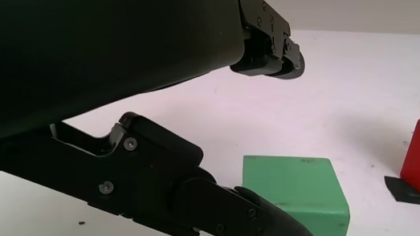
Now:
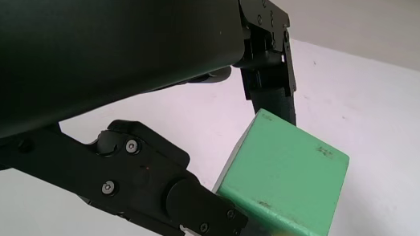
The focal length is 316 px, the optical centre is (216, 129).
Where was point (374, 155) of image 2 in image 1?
out of view
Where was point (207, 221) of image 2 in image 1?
on the gripper
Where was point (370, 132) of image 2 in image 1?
out of view
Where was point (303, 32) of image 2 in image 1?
[414, 18]
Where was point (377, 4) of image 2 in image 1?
out of view
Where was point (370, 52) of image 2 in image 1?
out of view
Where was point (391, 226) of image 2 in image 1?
out of view
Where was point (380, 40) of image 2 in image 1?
out of view
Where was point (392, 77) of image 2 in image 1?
out of view
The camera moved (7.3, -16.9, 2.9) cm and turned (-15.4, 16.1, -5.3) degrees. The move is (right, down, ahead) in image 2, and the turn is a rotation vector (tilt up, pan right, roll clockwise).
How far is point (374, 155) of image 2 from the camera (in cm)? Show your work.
Same point in image 1: out of view, so can't triangulate
Depth ≈ 41.3 cm
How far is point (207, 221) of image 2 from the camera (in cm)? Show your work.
Same point in image 1: it moves with the camera, so can't triangulate
Depth ≈ 9.9 cm
